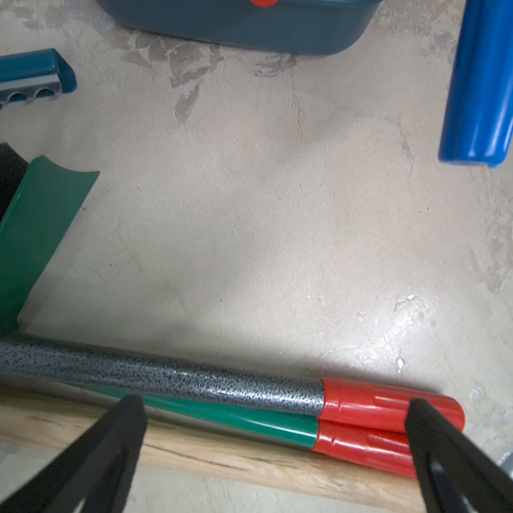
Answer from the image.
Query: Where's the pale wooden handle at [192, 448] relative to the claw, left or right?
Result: It's left for the pale wooden handle at [192, 448].
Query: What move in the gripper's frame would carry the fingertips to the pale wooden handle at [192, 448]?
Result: Move 5.9 centimetres left, 11.2 centimetres down and 5.4 centimetres forward.
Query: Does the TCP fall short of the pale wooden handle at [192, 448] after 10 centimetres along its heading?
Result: No
